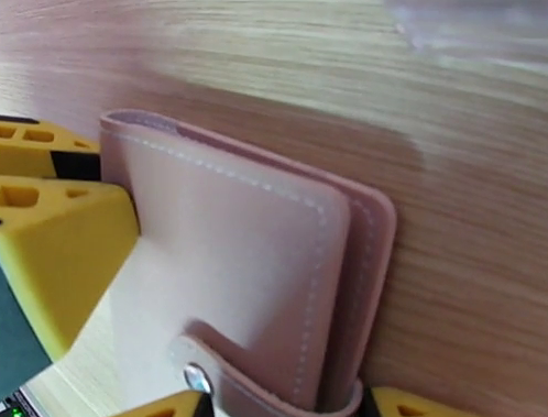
Q1. Depth reading at the wallet located at (243, 251) in millimetres? Reply in plain English.
A1. Seen from the camera, the wallet located at (243, 251) lies at a depth of 88 millimeters.

Q2. Depth reading at the surface at (434, 84) in millimetres? Reply in plain English.
A2. Seen from the camera, the surface at (434, 84) lies at a depth of 69 millimeters.

Q3. Depth reading at the surface at (1, 77) in millimetres? Reply in plain English.
A3. Seen from the camera, the surface at (1, 77) lies at a depth of 193 millimeters.

Q4. Depth reading at the surface at (502, 178) in millimetres? Reply in plain English.
A4. Seen from the camera, the surface at (502, 178) lies at a depth of 66 millimeters.

Q5. Depth reading at the surface at (365, 119) in millimetres? Reply in plain English.
A5. Seen from the camera, the surface at (365, 119) lies at a depth of 79 millimeters.

